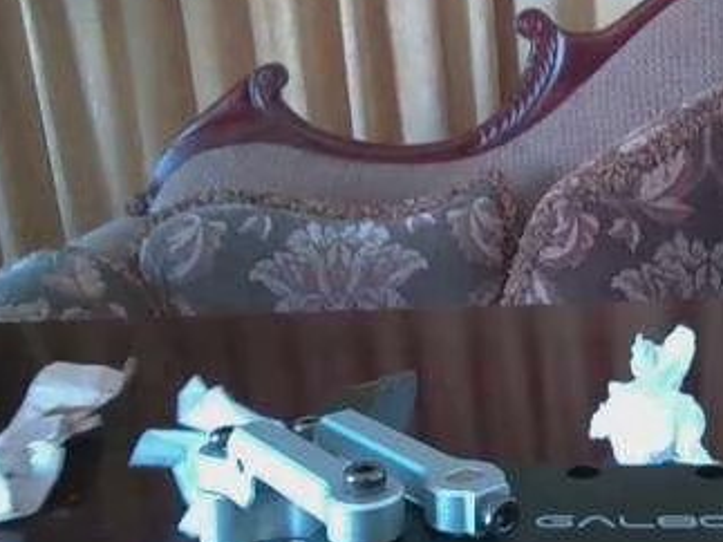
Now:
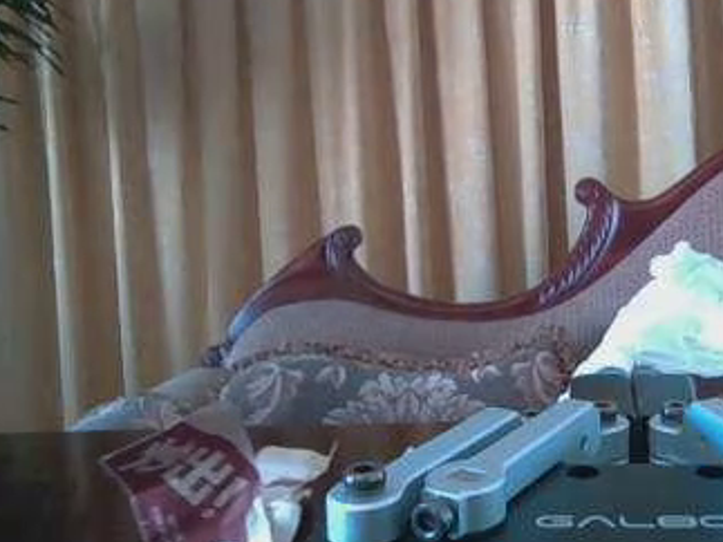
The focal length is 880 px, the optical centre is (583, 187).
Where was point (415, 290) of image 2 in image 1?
[357, 129]
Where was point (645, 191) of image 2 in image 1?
[600, 21]
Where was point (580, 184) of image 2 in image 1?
[523, 16]
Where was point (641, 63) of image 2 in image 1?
out of view
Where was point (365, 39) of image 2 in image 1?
out of view
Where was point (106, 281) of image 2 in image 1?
[31, 122]
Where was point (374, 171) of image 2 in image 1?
[308, 0]
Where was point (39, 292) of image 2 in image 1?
out of view
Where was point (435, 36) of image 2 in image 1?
out of view
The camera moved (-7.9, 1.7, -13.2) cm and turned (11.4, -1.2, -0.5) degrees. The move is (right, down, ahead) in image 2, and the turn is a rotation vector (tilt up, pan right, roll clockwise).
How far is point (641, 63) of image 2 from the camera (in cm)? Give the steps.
In image 1: out of view, so can't triangulate
Estimated depth ≈ 242.9 cm
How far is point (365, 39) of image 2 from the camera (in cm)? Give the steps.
In image 1: out of view, so can't triangulate
Estimated depth ≈ 250.1 cm
